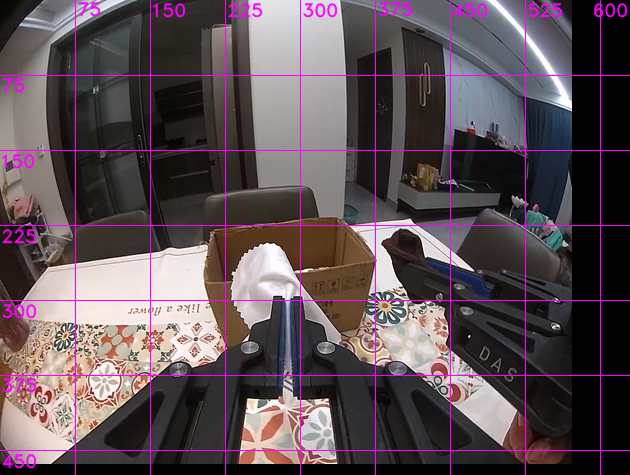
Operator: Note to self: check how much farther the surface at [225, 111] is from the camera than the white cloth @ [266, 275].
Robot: 119.5 centimetres
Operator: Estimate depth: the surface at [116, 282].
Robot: 49.7 centimetres
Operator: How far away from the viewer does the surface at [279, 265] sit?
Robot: 14.3 centimetres
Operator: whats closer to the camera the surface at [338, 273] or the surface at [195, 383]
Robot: the surface at [195, 383]
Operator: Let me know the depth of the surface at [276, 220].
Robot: 73.7 centimetres
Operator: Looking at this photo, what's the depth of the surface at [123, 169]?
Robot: 129.1 centimetres
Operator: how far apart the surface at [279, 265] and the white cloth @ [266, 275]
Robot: 1.0 centimetres
